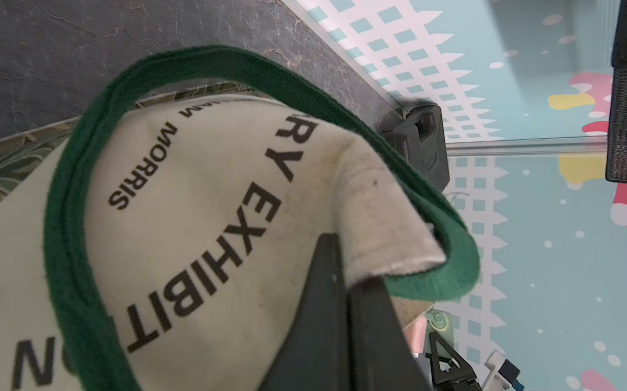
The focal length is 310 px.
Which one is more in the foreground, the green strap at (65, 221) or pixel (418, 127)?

The green strap at (65, 221)

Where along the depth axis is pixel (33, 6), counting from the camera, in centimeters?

20.9cm

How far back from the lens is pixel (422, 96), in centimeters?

69.9cm

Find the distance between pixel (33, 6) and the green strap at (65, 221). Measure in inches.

8.7in

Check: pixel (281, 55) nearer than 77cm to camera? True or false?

True

